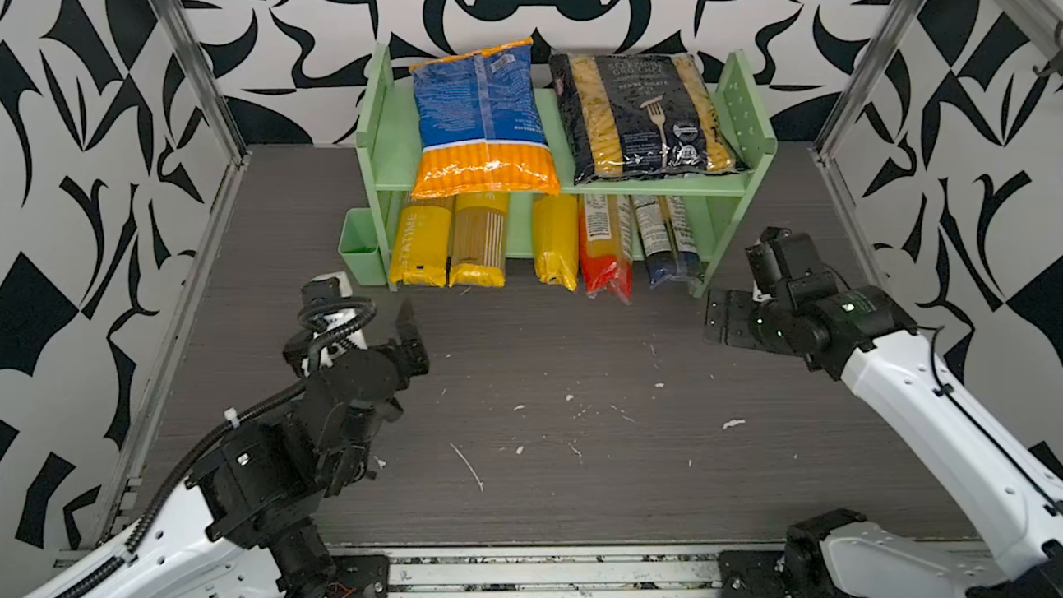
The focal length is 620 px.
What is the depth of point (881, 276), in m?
1.102
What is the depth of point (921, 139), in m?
1.007
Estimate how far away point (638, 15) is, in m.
1.062
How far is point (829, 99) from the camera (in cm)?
117.6
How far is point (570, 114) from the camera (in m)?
0.841
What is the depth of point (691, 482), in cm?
84.5
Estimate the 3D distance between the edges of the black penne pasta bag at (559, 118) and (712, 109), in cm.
19.9
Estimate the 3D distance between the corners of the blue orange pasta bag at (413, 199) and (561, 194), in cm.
18.7
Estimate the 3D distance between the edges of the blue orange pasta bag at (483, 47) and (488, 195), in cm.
25.4
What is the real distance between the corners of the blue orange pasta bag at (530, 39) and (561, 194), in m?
0.265
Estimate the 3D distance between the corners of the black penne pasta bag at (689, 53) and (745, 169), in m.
0.220
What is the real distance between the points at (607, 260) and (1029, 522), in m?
0.522
